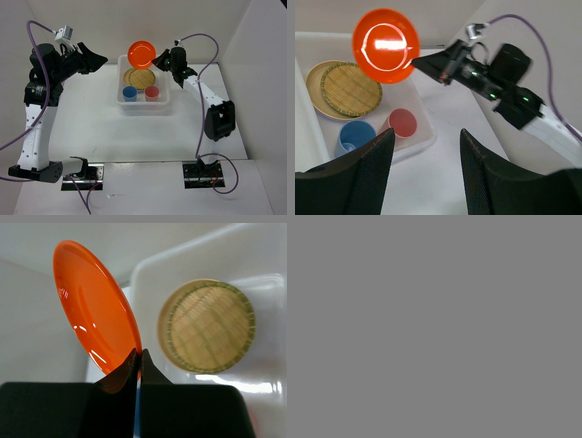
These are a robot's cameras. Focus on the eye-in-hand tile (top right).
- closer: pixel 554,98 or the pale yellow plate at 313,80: the pale yellow plate at 313,80
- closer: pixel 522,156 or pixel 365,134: pixel 365,134
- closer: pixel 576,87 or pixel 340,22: pixel 340,22
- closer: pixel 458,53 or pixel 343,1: pixel 458,53
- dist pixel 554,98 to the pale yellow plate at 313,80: 81 centimeters
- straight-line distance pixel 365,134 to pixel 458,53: 31 centimeters
